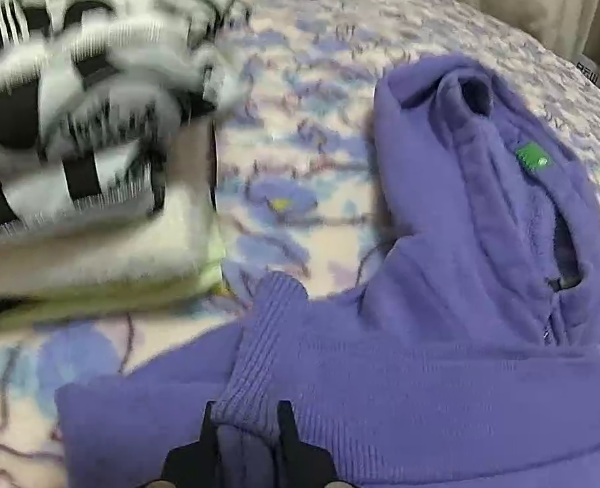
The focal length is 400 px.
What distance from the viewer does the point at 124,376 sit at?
5.42 inches

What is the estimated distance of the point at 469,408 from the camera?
144mm

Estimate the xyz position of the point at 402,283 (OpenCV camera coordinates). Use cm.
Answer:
(5.0, 1.8, 19.3)

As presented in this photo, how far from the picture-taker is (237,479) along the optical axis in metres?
0.104

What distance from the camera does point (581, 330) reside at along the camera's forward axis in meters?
0.200

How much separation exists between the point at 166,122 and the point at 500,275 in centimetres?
19.3

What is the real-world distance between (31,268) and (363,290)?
0.154 m

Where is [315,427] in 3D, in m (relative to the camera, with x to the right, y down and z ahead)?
(0.007, 0.063, 0.130)

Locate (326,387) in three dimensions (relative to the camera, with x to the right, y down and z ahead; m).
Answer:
(0.011, 0.052, 0.142)

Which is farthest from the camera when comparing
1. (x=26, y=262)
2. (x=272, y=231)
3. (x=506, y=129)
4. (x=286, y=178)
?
(x=506, y=129)

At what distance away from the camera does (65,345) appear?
16.5 cm

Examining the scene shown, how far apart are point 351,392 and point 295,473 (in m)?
0.062

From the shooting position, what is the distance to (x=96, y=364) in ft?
0.530

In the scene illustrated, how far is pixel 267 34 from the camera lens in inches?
17.34

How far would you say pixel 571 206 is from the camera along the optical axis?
26.0 cm

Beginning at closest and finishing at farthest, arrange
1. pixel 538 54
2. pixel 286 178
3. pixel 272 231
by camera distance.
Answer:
pixel 272 231
pixel 286 178
pixel 538 54

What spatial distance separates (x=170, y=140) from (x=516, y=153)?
30.0cm

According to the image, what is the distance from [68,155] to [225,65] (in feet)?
0.274

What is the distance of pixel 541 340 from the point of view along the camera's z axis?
0.188 m

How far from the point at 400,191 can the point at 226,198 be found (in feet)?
0.351

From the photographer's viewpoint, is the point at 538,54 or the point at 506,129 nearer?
the point at 506,129

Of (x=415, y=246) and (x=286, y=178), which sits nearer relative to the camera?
(x=415, y=246)
